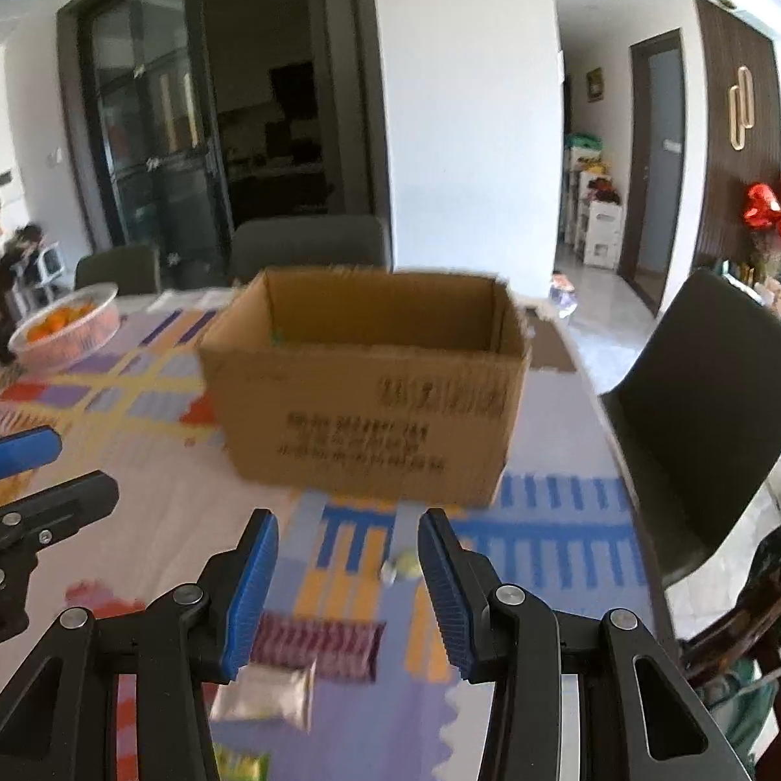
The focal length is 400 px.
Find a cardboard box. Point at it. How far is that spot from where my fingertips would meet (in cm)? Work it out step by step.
Where the fingertips would meet: pixel (351, 521), depth ~ 12.9 cm
Cardboard box: pixel (350, 382), depth ~ 25.7 cm
Forward = object depth - fingertip depth = 25.7 - 12.9 = 12.8 cm
Right of the fingertips ~ 0.1 cm
Down from the fingertips ~ -5.6 cm
Straight-line distance = sqrt(forward**2 + right**2 + down**2) = sqrt(12.8**2 + 0.1**2 + (-5.6)**2) = 14.0 cm
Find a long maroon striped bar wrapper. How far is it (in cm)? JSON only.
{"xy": [343, 647], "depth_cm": 23.1}
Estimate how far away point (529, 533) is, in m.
0.294
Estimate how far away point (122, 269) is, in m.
0.867
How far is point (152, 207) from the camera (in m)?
1.592
